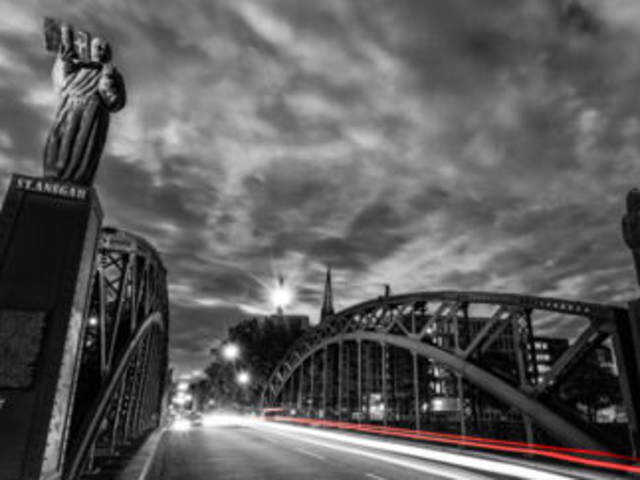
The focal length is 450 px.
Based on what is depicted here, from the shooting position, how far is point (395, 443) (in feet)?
56.0

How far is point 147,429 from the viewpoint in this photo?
31.9 meters

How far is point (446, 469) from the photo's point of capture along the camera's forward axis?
11.3 m

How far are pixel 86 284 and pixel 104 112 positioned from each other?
115 inches

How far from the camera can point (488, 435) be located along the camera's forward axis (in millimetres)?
16726

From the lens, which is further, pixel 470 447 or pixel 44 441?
pixel 470 447

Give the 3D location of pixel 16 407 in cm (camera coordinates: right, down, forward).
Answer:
(-348, 205, 604)

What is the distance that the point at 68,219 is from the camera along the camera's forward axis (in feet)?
22.9

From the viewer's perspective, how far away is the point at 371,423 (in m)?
27.4

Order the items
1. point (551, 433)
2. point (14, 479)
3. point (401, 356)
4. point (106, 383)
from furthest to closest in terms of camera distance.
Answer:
point (401, 356), point (551, 433), point (106, 383), point (14, 479)

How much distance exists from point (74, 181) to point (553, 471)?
1070 cm

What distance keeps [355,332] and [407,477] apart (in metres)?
16.0

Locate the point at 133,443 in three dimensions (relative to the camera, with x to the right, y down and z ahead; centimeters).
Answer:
(-724, 847, 1973)

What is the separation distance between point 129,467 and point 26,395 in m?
5.95

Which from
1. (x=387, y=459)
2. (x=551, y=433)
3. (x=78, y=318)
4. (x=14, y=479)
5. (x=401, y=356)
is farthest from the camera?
(x=401, y=356)

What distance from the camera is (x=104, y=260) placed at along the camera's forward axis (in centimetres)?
1228

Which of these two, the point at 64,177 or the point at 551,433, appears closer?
the point at 64,177

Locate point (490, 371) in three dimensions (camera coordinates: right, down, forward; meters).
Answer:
(6.34, 4.90, 15.16)

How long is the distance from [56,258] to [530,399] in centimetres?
1283

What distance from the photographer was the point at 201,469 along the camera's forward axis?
42.9 ft

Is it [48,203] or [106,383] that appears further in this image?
[106,383]

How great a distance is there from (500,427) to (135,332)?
13.4 m

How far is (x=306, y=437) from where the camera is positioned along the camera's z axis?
81.6 ft
